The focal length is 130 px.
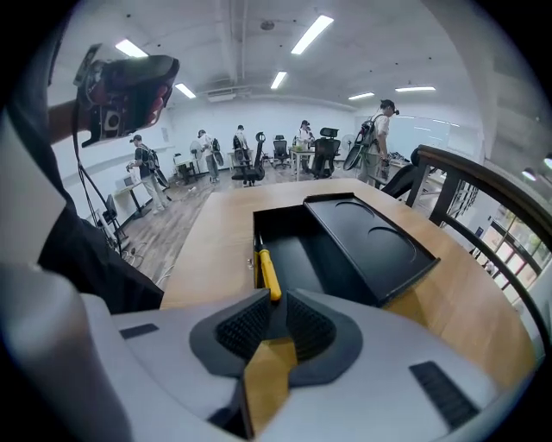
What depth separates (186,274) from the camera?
0.219 m

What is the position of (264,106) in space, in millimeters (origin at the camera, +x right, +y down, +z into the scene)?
(-457, -4333, 3815)

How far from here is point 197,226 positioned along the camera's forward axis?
0.355 metres

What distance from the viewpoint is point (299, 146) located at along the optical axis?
2.666 m

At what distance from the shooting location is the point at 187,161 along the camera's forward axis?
143.74 inches

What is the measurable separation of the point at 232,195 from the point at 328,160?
219.9 centimetres

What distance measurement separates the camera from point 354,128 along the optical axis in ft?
15.463

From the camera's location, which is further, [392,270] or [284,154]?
[284,154]

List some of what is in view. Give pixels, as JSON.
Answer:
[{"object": "screwdriver", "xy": [268, 272]}]

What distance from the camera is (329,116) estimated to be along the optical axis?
14.264ft

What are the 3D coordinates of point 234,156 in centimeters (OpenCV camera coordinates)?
(-162.1, -257.7, 449.7)

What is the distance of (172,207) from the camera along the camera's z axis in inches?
94.17

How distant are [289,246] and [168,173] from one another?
209.42 inches

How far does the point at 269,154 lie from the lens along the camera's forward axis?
15.617 feet

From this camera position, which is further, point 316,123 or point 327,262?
point 316,123

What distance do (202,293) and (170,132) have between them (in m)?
6.176

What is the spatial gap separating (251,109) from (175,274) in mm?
5627

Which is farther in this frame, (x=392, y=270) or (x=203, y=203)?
(x=203, y=203)
